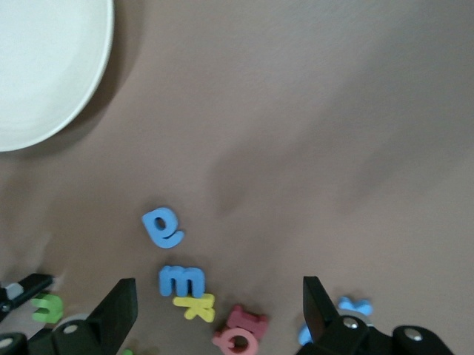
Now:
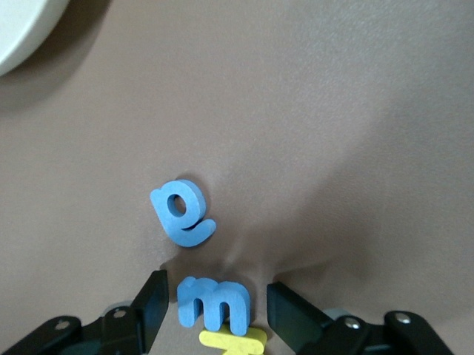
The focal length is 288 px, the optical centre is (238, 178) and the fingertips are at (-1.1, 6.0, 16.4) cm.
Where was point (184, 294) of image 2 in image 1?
[164, 276]
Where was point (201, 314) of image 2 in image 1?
[174, 287]
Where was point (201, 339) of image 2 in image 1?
[174, 302]
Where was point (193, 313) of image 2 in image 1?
[169, 287]
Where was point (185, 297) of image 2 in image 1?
[164, 278]
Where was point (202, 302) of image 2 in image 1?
[175, 280]
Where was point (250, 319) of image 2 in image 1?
[205, 288]
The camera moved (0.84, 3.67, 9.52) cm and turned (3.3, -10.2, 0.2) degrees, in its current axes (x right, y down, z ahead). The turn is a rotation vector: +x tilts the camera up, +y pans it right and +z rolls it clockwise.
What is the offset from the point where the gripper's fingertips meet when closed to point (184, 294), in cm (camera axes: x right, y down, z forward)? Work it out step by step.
Match in image 1: (164, 276)
Lens distortion: small
Without the rotation = (164, 276) rotated by (-3.3, 10.2, -0.2) degrees = (216, 292)
Shift in x = 216 − 184 = 32 px
Pixels from centre = 216 − 238 = -22 px
Depth = (focal length × move right − pixels from centre × move ahead) ÷ shift = (288 × 0.84 − (-22) × 9.52) ÷ 32 = (241.92 − (-209.44)) ÷ 32 = 451.36 ÷ 32 = 14.1 cm
Right of the camera = (x − centre x) × depth ÷ focal length = (184 − 238) × 14.1 ÷ 288 = -2.6 cm
Down from the camera = (y − centre y) × depth ÷ focal length = (294 − 178) × 14.1 ÷ 288 = 5.7 cm
Offset = (right, down, depth) − fingertips = (-2.6, 5.7, 14.1) − (-1.1, 6.0, 16.4) = (-1.5, -0.3, -2.3) cm
Between the fingers? yes
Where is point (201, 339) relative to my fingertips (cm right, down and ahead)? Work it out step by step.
Match in image 1: (174, 302)
Lens distortion: small
Without the rotation = (174, 302) rotated by (-3.3, 10.2, -0.2) degrees = (226, 319)
Shift in x = 226 − 201 = 25 px
Pixels from centre = 226 − 238 = -12 px
Depth = (focal length × move right − pixels from centre × move ahead) ÷ shift = (288 × 0.84 − (-12) × 9.52) ÷ 25 = (241.92 − (-114.24)) ÷ 25 = 356.16 ÷ 25 = 14.2 cm
Right of the camera = (x − centre x) × depth ÷ focal length = (201 − 238) × 14.2 ÷ 288 = -1.8 cm
Down from the camera = (y − centre y) × depth ÷ focal length = (339 − 178) × 14.2 ÷ 288 = 7.9 cm
Offset = (right, down, depth) − fingertips = (-1.8, 7.9, 14.2) − (-1.1, 6.0, 16.4) = (-0.7, 1.9, -2.2) cm
Between the fingers? maybe
